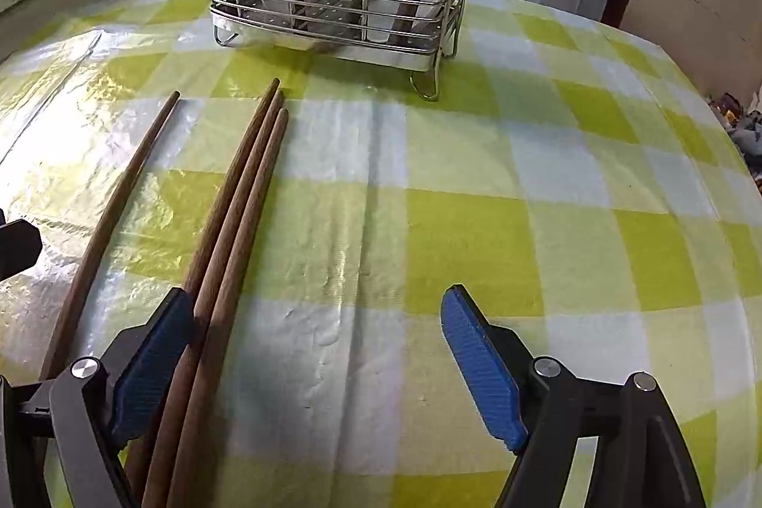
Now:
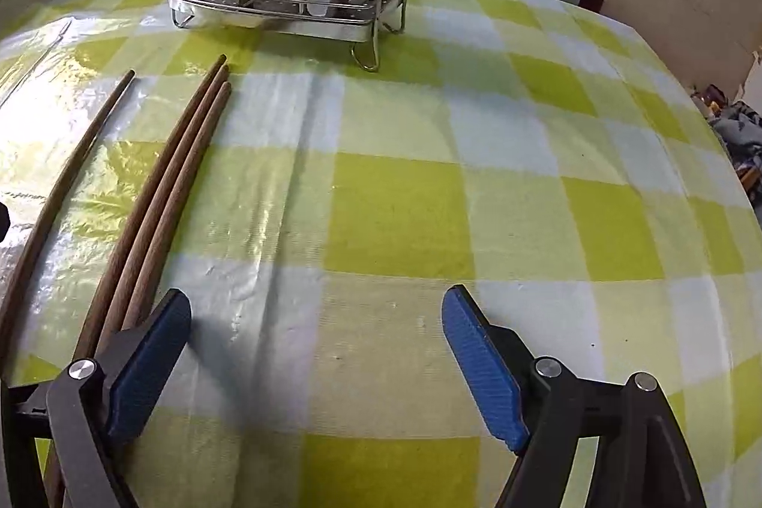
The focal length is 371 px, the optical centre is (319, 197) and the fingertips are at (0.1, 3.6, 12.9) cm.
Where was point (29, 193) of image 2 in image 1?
[70, 223]
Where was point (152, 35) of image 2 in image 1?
[192, 53]
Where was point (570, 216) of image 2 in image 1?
[621, 248]
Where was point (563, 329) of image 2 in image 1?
[618, 358]
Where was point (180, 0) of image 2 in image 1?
[225, 17]
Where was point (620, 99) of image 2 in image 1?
[655, 123]
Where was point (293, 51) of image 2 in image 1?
[348, 76]
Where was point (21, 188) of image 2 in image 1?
[61, 217]
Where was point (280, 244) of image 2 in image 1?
[360, 285]
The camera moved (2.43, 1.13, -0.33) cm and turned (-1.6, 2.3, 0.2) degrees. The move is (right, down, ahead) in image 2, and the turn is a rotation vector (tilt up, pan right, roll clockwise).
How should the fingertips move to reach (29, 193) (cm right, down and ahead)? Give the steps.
Same point in image 1: (70, 223)
Lens distortion: too large to triangulate
Depth ≈ 15.5 cm
Right of the camera ≈ -15.7 cm
Down from the camera ≈ -0.2 cm
From the fingertips = (right, down, depth) - fingertips = (-15.7, -0.2, 15.5) - (0.1, 3.6, 12.9) = (-15.8, -3.8, 2.6) cm
Between the fingers? no
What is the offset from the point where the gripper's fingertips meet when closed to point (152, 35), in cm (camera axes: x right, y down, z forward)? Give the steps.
Same point in image 1: (192, 53)
Lens distortion: too large to triangulate
Depth ≈ 24.1 cm
Right of the camera ≈ -12.6 cm
Down from the camera ≈ -12.3 cm
From the fingertips = (right, down, depth) - fingertips = (-12.6, -12.3, 24.1) - (0.1, 3.6, 12.9) = (-12.7, -15.9, 11.2) cm
Between the fingers? no
